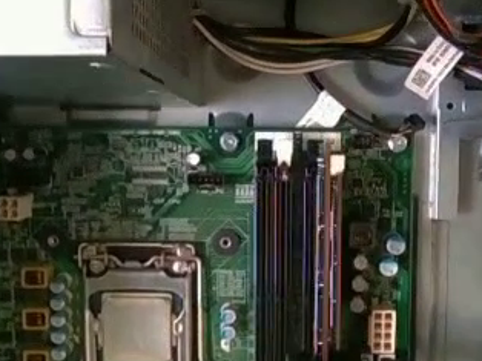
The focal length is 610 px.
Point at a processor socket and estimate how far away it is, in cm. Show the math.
Position in the image: (143, 284)
Endpoints: (86, 318), (197, 318)
Span in pixels = 197 - 86 = 111 px
Physical span ≈ 4.7 cm
Depth = focal length · physical span / span in pixels = 610 · 4.7 / 111 = 25.8 cm
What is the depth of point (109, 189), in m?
0.262
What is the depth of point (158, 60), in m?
0.170
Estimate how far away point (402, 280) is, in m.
0.266
